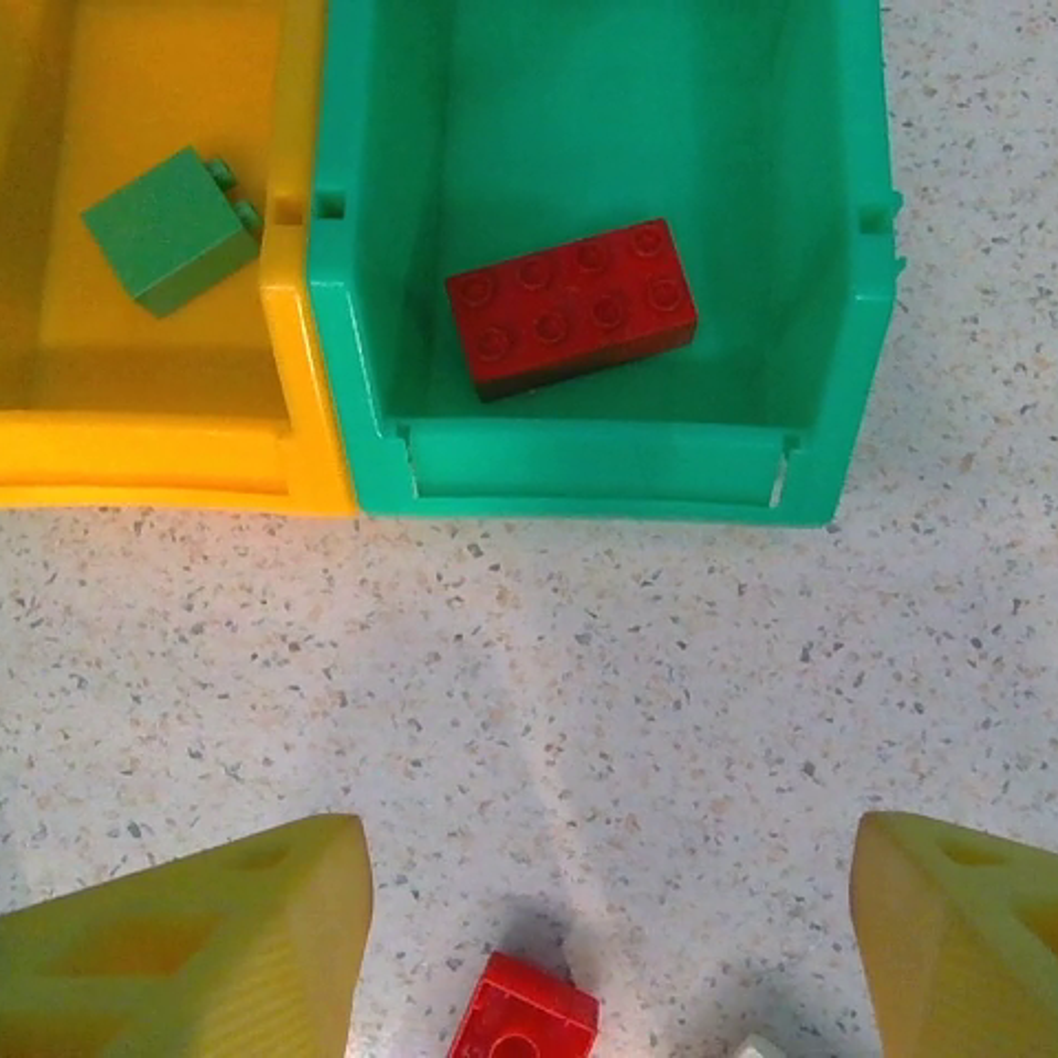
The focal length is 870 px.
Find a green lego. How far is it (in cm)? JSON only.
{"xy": [170, 228], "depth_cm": 24.5}
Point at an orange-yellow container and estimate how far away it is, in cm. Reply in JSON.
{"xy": [111, 452], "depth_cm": 21.6}
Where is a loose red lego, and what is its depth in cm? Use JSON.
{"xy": [523, 1017], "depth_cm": 21.1}
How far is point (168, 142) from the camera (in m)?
0.265
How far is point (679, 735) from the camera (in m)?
0.240
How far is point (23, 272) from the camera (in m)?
0.251
